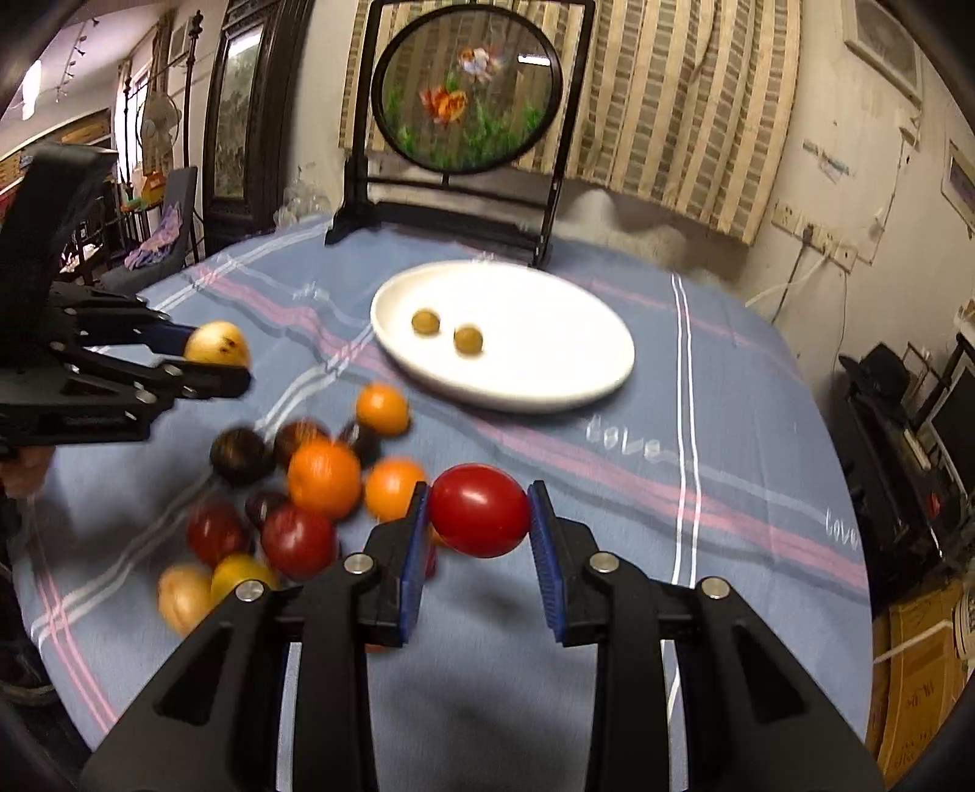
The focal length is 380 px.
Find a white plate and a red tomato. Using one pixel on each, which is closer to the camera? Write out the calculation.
White plate: at (556, 348), depth ≈ 36.7 cm
Red tomato: at (479, 507), depth ≈ 10.3 cm
Compare the depths: 10.3 < 36.7
Answer: red tomato
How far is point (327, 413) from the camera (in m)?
0.267
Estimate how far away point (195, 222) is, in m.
1.525
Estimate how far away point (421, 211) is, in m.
0.552
